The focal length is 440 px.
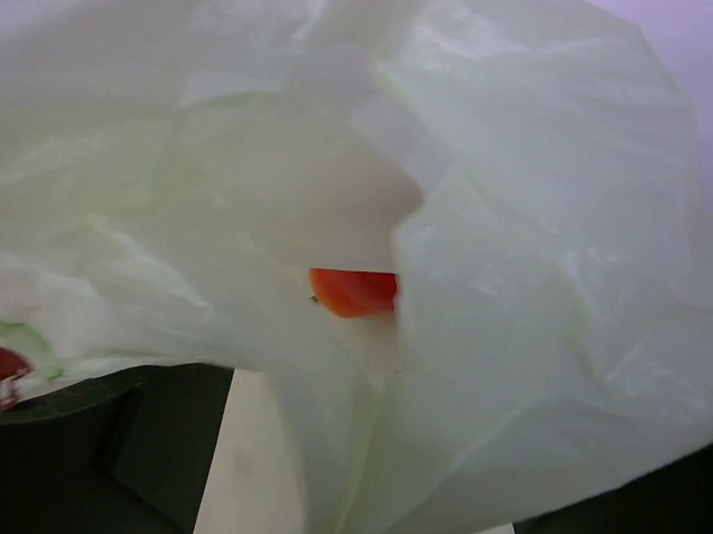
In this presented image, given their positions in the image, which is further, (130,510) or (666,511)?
(130,510)

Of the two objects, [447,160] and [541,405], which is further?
[447,160]

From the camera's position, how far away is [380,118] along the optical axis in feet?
0.741

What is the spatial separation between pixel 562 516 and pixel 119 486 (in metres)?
0.080

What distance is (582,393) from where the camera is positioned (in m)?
0.080

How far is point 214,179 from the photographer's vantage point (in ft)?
0.809

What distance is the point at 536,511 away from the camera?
0.298ft

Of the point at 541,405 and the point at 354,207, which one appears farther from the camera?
the point at 354,207

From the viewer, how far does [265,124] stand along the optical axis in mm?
242

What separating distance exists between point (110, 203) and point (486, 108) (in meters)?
0.214

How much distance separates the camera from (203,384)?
0.113 meters

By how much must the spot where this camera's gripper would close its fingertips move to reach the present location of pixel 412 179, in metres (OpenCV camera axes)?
(0.030, -0.065, 0.067)

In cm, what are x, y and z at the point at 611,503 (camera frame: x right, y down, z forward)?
(3.9, 3.5, 6.4)

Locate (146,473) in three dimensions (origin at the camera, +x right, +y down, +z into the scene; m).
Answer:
(-0.040, 0.040, 0.084)

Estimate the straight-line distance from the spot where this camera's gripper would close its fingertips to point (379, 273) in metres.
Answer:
0.062

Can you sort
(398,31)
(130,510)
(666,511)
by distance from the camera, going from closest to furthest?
1. (666,511)
2. (130,510)
3. (398,31)

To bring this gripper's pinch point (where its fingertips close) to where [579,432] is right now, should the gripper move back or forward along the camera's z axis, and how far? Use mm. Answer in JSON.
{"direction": "back", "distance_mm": 76}

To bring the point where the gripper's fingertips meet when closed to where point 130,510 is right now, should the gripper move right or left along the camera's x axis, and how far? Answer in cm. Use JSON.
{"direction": "left", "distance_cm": 4.1}

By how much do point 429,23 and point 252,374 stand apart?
208 millimetres

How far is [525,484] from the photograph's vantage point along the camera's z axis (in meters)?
0.097

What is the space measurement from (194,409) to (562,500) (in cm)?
8.4

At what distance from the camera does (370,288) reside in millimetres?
206

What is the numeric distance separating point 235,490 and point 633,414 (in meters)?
0.216

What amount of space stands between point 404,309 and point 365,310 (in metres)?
0.020

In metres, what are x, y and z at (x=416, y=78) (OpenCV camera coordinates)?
(0.033, -0.098, 0.221)

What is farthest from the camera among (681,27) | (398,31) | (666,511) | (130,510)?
(398,31)

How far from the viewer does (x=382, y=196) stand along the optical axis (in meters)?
0.220
